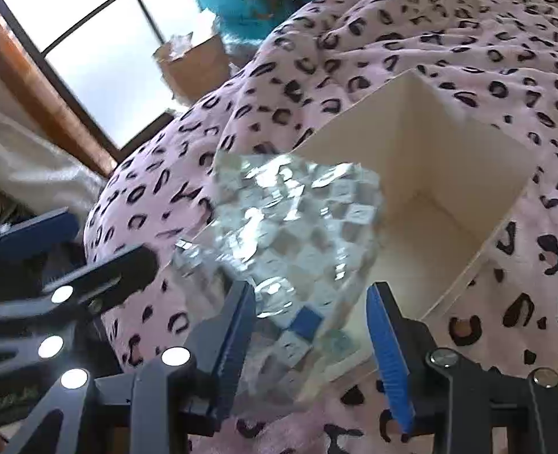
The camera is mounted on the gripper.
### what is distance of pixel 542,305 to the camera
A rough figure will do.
Around 25 centimeters

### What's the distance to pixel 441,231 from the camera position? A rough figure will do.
Around 31 centimeters

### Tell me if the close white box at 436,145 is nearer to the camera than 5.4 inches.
No

